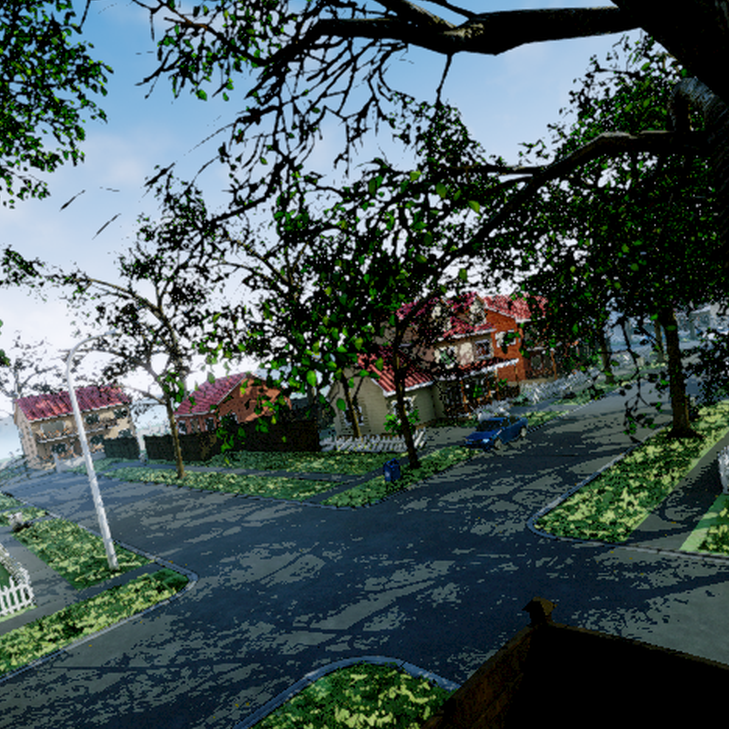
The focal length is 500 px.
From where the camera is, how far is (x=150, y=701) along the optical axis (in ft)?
30.4

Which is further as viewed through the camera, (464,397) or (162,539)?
(464,397)

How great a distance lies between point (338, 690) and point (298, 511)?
42.1 ft

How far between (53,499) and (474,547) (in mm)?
35865

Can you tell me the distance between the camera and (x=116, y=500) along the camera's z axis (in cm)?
3138

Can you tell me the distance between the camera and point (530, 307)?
10.0 m

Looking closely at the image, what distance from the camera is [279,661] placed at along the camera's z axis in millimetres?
10015

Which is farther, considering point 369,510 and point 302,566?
point 369,510

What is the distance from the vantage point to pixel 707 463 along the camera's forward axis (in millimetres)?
18116

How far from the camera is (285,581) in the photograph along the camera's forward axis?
1406 cm

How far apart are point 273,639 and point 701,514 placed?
39.3 ft

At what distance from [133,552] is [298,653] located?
12.4 m

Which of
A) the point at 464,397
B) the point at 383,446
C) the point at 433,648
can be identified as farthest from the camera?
the point at 464,397

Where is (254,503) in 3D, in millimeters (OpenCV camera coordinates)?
(-5531, 7044, 24073)

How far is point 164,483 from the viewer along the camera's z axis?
3451 cm

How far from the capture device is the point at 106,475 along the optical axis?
44696 mm

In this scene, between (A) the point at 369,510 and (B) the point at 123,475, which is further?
(B) the point at 123,475

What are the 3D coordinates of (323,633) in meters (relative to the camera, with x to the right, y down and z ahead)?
(-0.96, 6.21, 10.88)

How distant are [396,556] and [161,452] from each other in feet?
127

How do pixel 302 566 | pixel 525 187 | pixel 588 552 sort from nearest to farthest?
pixel 525 187
pixel 588 552
pixel 302 566

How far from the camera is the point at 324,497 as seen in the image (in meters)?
22.8

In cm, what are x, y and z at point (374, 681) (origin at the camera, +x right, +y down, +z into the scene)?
(18, 596, 883)

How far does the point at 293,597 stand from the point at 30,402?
68.9m
